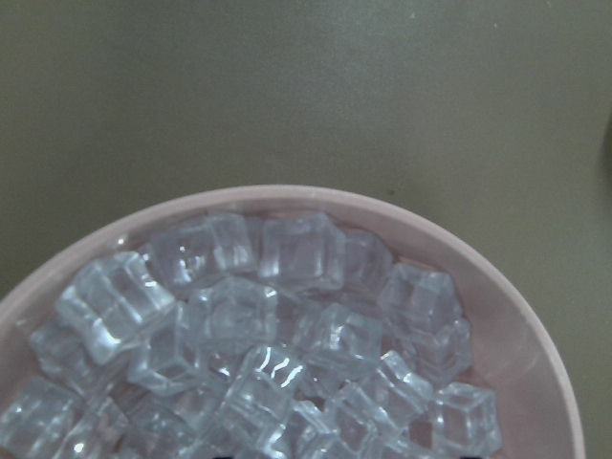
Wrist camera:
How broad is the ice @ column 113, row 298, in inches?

I'd put it at 1.1 in.

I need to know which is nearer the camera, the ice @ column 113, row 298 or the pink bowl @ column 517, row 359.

That's the ice.

